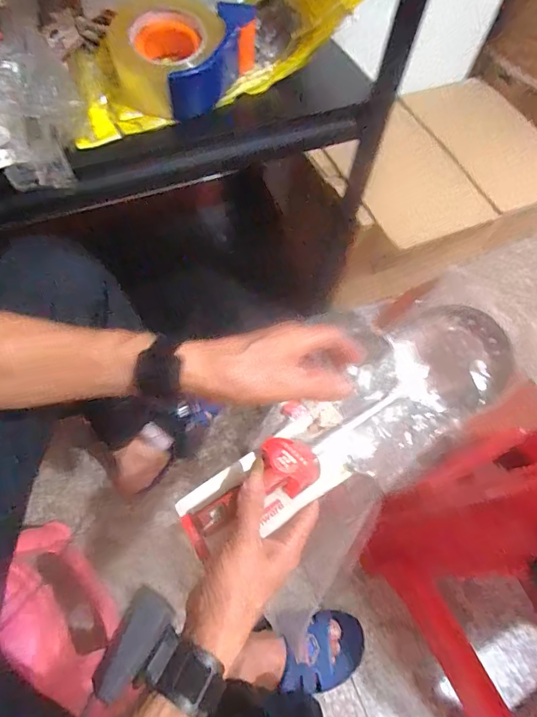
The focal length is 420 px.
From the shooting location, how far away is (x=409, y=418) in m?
0.454

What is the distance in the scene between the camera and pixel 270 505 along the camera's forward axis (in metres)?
0.414

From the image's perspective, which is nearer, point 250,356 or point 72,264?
point 250,356

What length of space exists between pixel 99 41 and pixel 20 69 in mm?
114

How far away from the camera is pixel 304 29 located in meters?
0.456

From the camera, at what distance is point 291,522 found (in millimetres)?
397

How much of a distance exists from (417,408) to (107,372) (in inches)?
12.49

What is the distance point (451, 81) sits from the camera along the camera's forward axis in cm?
81.0

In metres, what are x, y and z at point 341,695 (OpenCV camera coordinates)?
(0.112, 0.515, 0.686)

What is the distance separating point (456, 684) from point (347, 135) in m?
0.807

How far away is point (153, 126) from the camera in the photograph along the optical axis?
0.439 meters

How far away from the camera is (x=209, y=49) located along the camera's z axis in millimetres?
405

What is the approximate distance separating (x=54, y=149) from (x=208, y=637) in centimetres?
44.4

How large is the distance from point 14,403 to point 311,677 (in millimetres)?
607

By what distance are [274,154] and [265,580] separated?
452 millimetres

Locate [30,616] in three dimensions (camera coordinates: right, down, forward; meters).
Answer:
(-0.270, 0.288, 0.491)

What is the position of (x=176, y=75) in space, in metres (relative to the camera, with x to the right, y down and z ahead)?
(-0.095, -0.293, 0.411)

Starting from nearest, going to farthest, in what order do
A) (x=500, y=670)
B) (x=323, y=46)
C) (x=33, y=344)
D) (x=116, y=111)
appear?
(x=33, y=344) < (x=116, y=111) < (x=323, y=46) < (x=500, y=670)

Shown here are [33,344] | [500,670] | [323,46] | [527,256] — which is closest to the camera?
[33,344]

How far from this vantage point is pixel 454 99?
85.5 cm

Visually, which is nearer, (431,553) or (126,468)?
(431,553)

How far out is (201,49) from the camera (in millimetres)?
406

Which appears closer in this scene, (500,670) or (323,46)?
(323,46)
